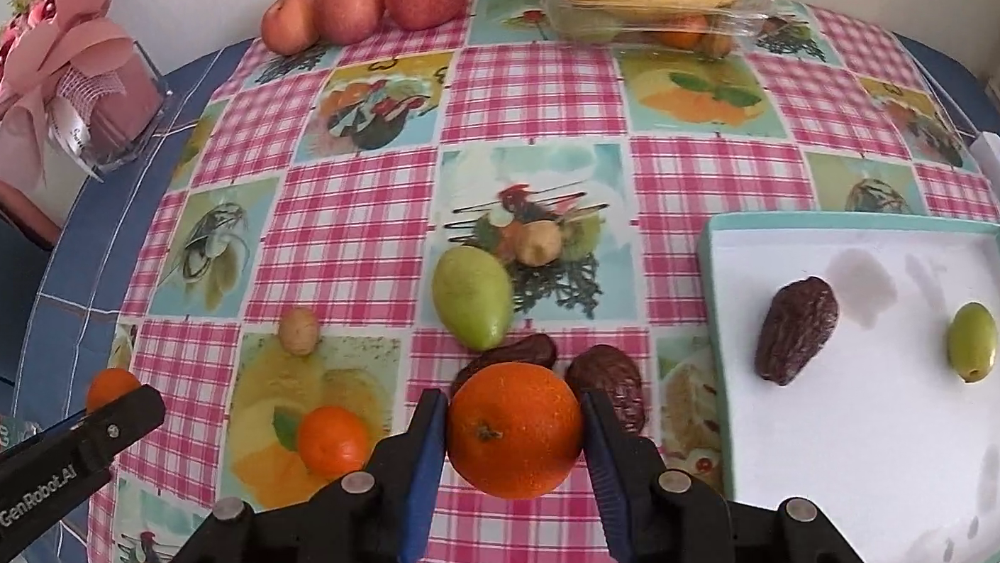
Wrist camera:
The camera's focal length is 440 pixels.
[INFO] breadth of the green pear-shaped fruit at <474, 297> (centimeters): 3.8
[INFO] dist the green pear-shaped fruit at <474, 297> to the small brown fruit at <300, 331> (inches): 4.0
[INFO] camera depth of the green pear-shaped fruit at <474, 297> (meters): 0.196
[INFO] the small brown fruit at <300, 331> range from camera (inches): 8.5
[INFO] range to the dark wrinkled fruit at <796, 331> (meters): 0.173
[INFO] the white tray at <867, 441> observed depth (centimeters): 16.5
